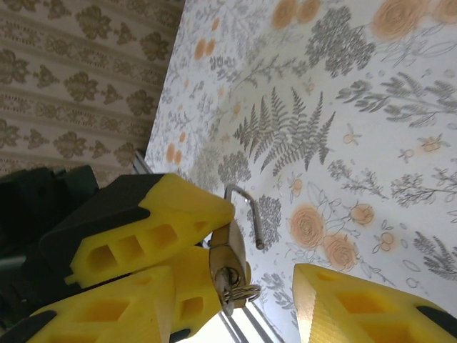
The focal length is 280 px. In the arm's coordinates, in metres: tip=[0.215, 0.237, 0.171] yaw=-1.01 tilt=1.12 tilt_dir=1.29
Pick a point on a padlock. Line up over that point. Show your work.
Padlock: at (227, 246)
Spot straight below the gripper: (427, 262)
Offset right in the image ≈ -0.008 m
Offset up in the image ≈ 0.010 m
Image right, in the arm's axes = (cos(yaw), sin(yaw)) = (cos(-1.01), sin(-1.01)) = (0.532, -0.847)
Image up, in the arm's axes = (-sin(yaw), cos(yaw)) = (0.847, 0.532)
Move = offset right * image right + offset up * image up = -0.008 * (0.532, -0.847) + 0.010 * (0.847, 0.532) = (0.004, 0.012) m
Target = tip + move = (0.215, 0.237) + (0.004, 0.012) = (0.219, 0.249) m
Length of the move = sqrt(0.004^2 + 0.012^2) = 0.013 m
Lined up already (within 0.02 m)? 0.013 < 0.02, so yes
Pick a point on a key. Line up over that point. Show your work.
Key: at (230, 282)
Spot straight below the gripper: (427, 262)
Offset right in the image ≈ -0.012 m
Offset up in the image ≈ -0.003 m
Image right, in the arm's axes = (cos(yaw), sin(yaw)) = (cos(-1.01), sin(-1.01)) = (0.532, -0.847)
Image up, in the arm's axes = (-sin(yaw), cos(yaw)) = (0.847, 0.532)
Move = offset right * image right + offset up * image up = -0.012 * (0.532, -0.847) + (-0.003) * (0.847, 0.532) = (-0.009, 0.009) m
Target = tip + move = (0.215, 0.237) + (-0.009, 0.009) = (0.206, 0.246) m
Length of the move = sqrt((-0.009)^2 + 0.009^2) = 0.013 m
Lined up already (within 0.02 m)? 0.013 < 0.02, so yes
